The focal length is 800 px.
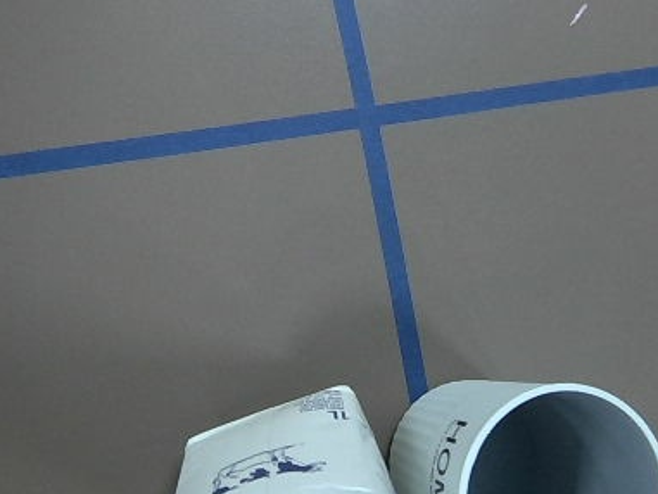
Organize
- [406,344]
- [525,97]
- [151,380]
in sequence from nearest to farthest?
[151,380], [406,344], [525,97]

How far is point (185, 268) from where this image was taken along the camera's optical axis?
355mm

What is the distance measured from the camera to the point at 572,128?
400 mm

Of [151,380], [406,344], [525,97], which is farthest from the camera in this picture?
[525,97]

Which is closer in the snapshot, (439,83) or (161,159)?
(161,159)

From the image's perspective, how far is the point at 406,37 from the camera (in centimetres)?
38.8

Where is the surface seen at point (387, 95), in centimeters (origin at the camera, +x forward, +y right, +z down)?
(38.3, 2.8, -7.1)

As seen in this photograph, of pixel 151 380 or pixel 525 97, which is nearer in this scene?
pixel 151 380

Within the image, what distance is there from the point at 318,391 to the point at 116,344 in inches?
3.60

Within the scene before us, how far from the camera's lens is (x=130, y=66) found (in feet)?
1.18

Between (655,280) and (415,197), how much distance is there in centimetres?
12.9

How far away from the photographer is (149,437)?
1.127 ft

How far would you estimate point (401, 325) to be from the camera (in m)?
0.37

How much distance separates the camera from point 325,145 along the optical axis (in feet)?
1.23

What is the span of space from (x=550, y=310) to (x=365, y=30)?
16.0cm

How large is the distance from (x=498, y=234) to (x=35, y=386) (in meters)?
0.22

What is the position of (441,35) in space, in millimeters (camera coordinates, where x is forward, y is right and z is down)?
(392, 54, -101)

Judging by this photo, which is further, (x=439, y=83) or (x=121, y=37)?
(x=439, y=83)

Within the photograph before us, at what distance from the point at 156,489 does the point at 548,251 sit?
213mm

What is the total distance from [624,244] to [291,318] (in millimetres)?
170

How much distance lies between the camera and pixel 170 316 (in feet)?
1.15

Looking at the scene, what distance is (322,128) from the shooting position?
375 millimetres

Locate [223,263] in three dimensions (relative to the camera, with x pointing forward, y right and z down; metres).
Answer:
(0.358, -0.047, 0.007)
